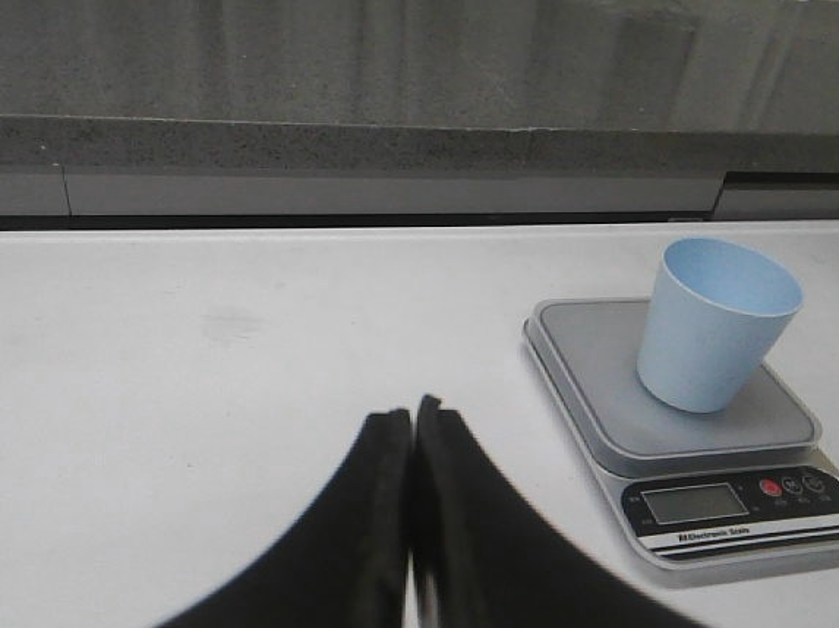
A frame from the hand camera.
Question: What is the real-world size of the cup at its longest?
(A) 6.3 centimeters (B) 10.3 centimeters
Answer: B

Question: How far away from the viewer does the scale sit?
(A) 69.7 centimeters (B) 205.3 centimeters (C) 119.6 centimeters (D) 40.6 centimeters
Answer: D

Question: Checking: how far is the cup from my camera right now?
(A) 84.8 centimeters (B) 38.8 centimeters
Answer: B

